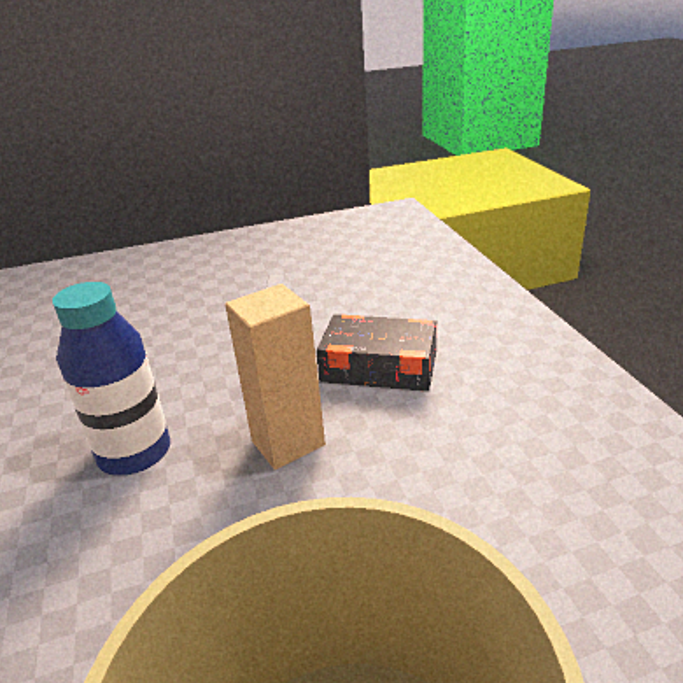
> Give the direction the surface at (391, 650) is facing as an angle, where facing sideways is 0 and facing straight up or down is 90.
2°.
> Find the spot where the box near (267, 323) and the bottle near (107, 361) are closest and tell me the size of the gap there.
53 mm.
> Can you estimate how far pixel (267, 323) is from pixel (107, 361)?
93 mm.
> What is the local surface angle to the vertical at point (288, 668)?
2°.
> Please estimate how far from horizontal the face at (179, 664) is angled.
88°.
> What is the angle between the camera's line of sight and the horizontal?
34°.
